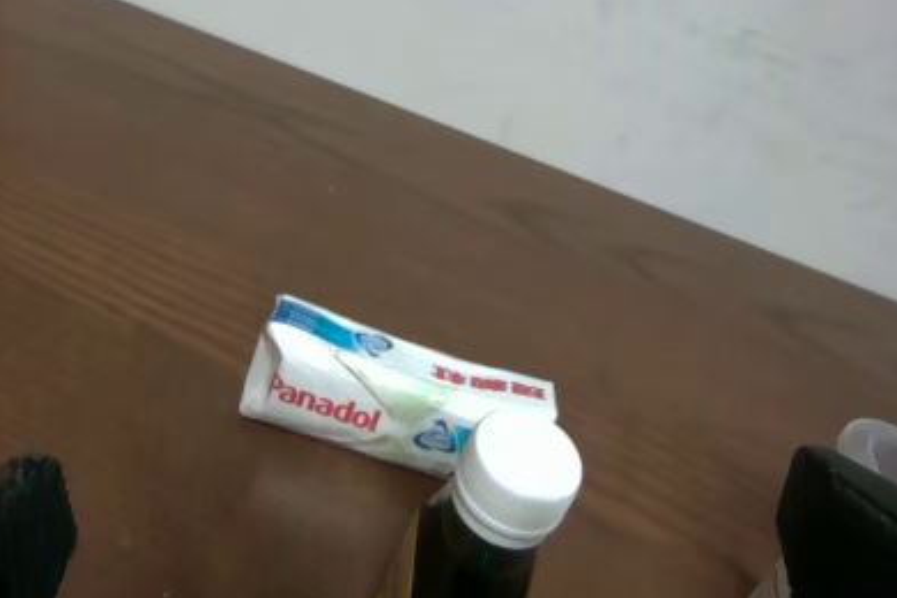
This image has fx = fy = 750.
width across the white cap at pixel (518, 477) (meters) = 0.028
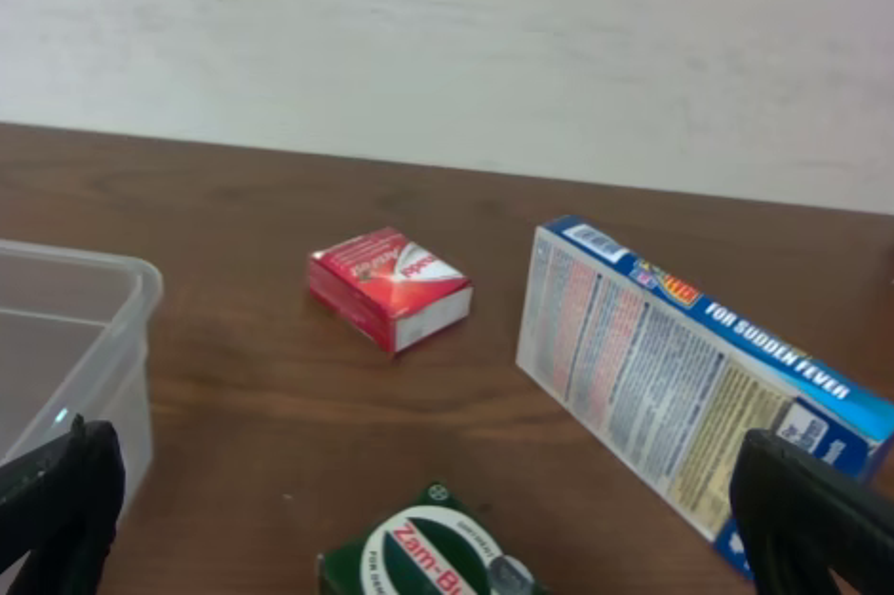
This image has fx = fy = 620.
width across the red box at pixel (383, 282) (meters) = 0.087
